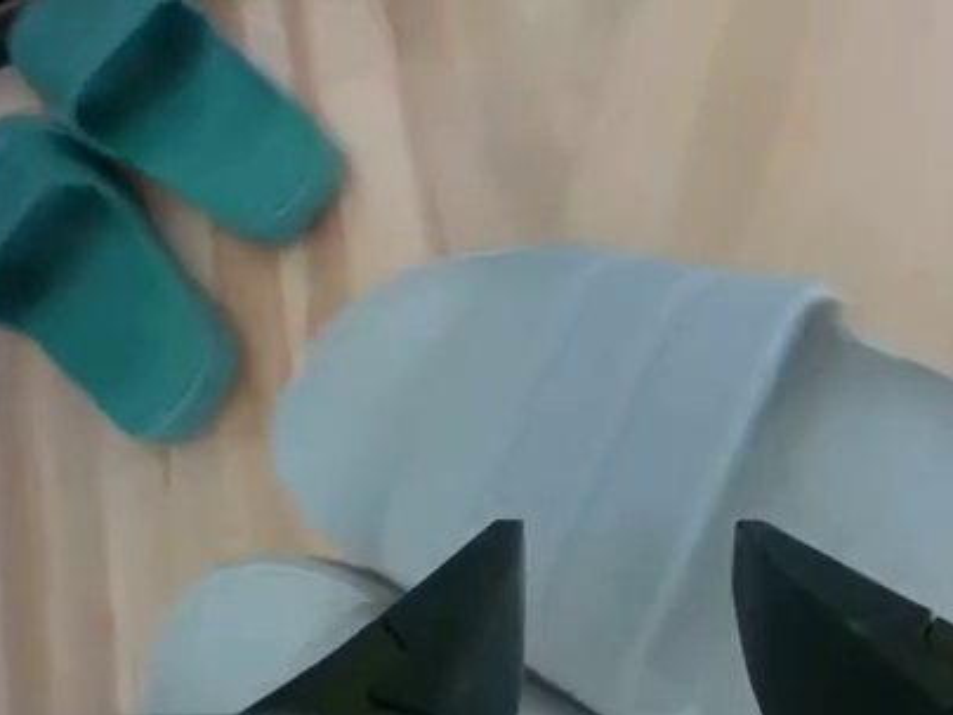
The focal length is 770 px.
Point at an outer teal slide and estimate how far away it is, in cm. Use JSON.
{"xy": [71, 272], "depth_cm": 44.7}
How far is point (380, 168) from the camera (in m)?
0.436
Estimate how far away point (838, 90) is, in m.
0.216
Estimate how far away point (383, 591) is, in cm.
19.5
